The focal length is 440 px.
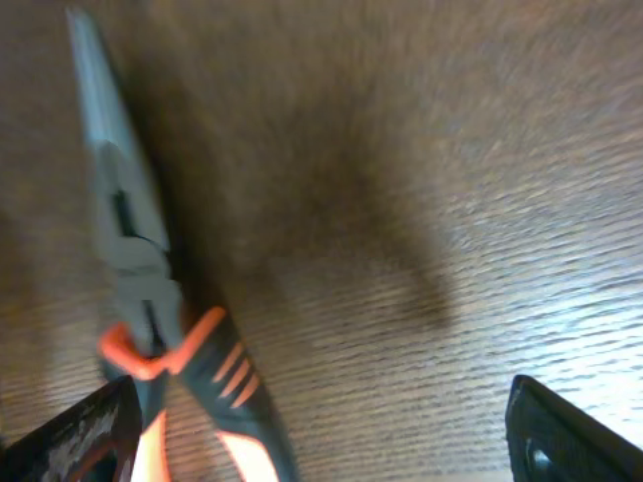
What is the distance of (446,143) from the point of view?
107 millimetres

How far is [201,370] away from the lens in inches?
4.22

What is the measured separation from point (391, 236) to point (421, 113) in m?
0.032

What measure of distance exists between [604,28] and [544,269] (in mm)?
58

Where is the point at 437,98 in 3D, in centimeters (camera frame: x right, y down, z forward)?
(2.8, -3.5, 10.5)

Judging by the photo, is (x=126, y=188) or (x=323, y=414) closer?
(x=126, y=188)

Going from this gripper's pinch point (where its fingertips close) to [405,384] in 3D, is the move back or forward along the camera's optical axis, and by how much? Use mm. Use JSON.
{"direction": "forward", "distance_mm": 26}

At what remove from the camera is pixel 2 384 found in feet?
0.449

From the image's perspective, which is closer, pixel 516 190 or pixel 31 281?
pixel 516 190

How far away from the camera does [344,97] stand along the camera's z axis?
107mm

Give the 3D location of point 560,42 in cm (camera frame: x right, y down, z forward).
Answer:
(5.6, -4.6, 9.9)

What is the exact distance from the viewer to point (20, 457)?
2.32 inches

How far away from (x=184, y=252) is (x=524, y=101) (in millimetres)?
95

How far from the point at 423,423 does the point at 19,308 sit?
0.406 ft

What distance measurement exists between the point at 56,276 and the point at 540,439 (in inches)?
5.04

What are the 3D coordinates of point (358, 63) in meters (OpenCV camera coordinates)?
(0.009, -0.043, 0.105)

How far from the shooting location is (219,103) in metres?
0.111

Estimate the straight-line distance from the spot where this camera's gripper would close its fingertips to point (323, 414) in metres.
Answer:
0.035

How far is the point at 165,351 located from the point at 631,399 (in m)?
0.123

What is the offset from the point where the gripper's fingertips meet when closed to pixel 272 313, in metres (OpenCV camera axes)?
(-0.015, -0.014, 0.026)

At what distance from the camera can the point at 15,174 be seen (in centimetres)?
12.1

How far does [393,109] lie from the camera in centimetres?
10.6

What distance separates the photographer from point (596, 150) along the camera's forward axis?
10.3 centimetres

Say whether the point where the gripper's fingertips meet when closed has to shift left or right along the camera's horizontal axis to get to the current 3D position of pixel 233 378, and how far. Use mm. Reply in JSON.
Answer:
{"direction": "left", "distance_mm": 23}
